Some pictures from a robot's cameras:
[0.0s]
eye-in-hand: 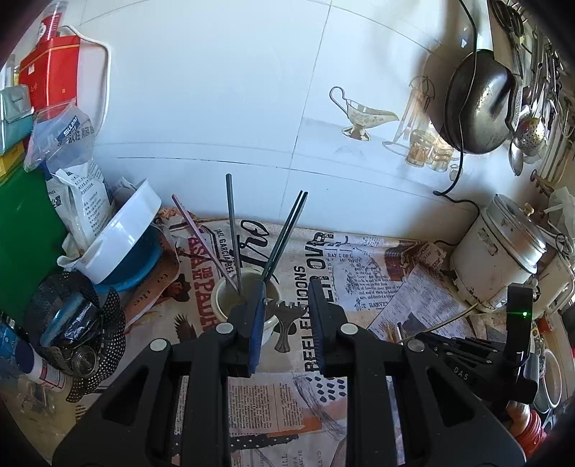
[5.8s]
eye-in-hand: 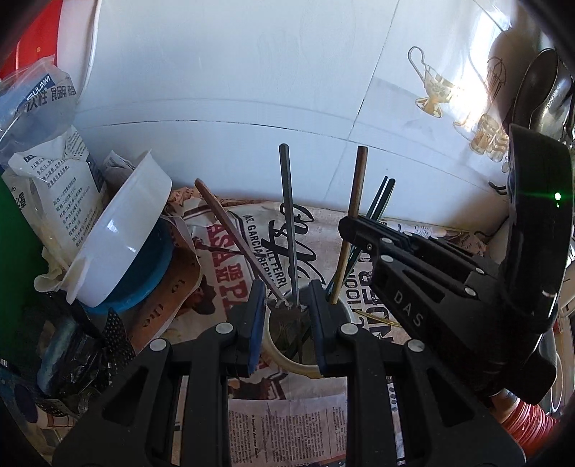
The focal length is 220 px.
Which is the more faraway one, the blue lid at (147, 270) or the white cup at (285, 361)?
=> The blue lid, by depth.
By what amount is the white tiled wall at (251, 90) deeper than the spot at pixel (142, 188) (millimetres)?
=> 51 mm behind.
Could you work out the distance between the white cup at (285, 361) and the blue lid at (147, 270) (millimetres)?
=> Close to 179 mm.
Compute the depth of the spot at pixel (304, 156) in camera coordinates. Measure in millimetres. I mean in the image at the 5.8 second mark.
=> About 282 mm.
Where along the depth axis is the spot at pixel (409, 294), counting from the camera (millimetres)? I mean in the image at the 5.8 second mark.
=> Close to 79 mm.
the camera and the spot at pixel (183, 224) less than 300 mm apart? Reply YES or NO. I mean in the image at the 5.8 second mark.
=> YES
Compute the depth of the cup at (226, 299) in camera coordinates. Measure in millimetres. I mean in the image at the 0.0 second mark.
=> Around 275 mm.
